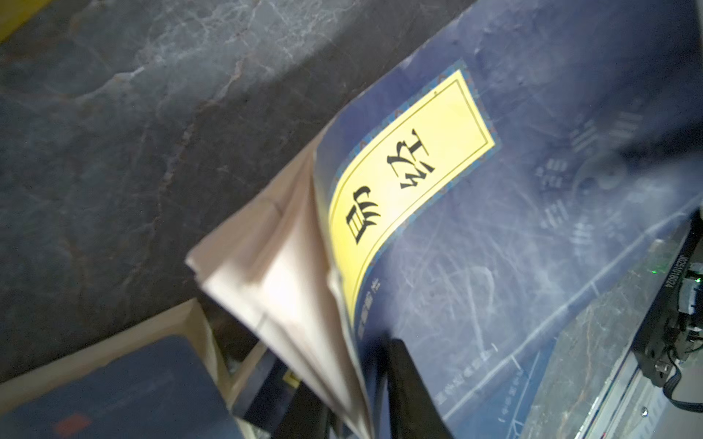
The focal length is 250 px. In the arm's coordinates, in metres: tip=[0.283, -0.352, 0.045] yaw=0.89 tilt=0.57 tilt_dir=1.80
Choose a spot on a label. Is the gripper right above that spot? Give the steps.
Label: pixel (438, 138)
Spot straight below the gripper: (354, 359)
Offset right in the picture ~ 0.030 m
Offset up in the picture ~ 0.078 m
Picture right, in the arm's axes = (cos(yaw), sin(yaw)) = (cos(0.89), sin(0.89)) = (0.629, 0.777)
Picture up, in the arm's axes = (-sin(yaw), cos(yaw)) = (-0.777, 0.629)
Move = offset right * picture right + offset up * picture up = 0.030 * (0.629, 0.777) + 0.078 * (-0.777, 0.629) = (-0.042, 0.072) m
Target = tip + move = (0.283, -0.352) + (-0.042, 0.072) = (0.241, -0.280) m
Distance to move = sqrt((-0.042)**2 + 0.072**2) = 0.083 m
Lined up (within 0.02 m)? 0.083 >= 0.02, so no
